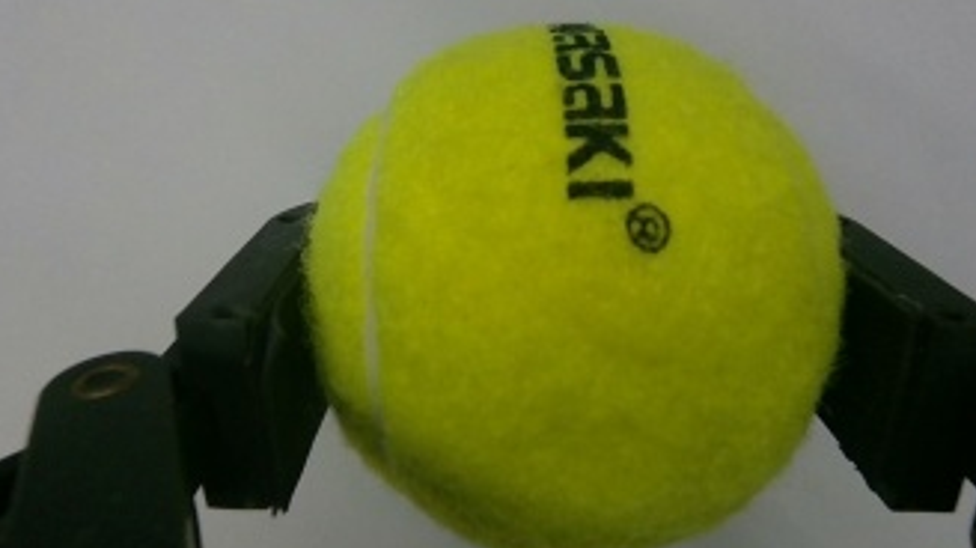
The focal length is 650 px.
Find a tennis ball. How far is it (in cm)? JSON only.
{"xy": [575, 275], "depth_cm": 6.1}
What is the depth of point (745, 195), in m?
0.065
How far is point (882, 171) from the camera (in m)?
0.174
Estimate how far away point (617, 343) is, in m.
0.061
